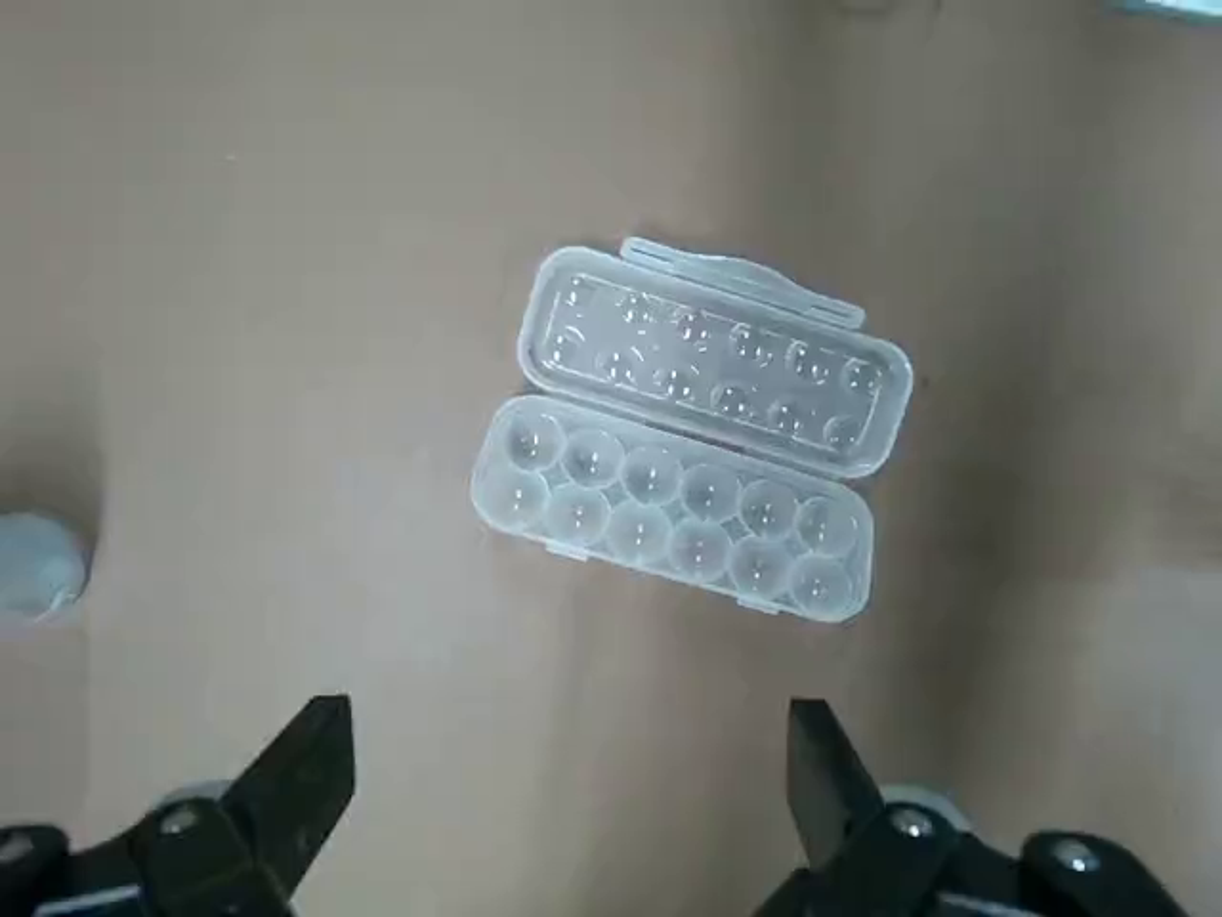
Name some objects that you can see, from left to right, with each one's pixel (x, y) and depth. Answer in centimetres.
light blue object: [42, 564], 56.3 cm
clear plastic egg container: [581, 482], 57.0 cm
light blue object: [695, 421], 59.0 cm
clear plastic egg container: [736, 352], 58.7 cm

